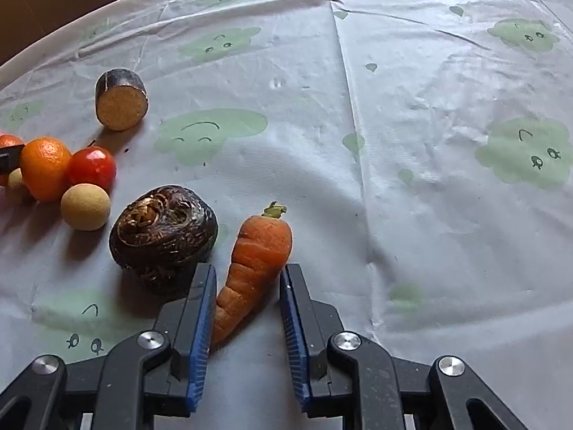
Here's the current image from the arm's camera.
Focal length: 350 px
Which is horizontally closer to the image's right edge, the tomato @ x=93, y=164 or the carrot?
Answer: The carrot
Suppose a coordinate system puts the tomato @ x=93, y=164 at a lower x than the carrot. Toward which image side, right or left, does x increase?
Answer: Right
Which would a lidar pulse from the camera bounce back from later: the carrot or the tomato @ x=93, y=164?
Answer: The tomato
Suppose the tomato @ x=93, y=164 were placed in the carrot's spot. Would it appear smaller in the camera image than it does now?
Answer: No
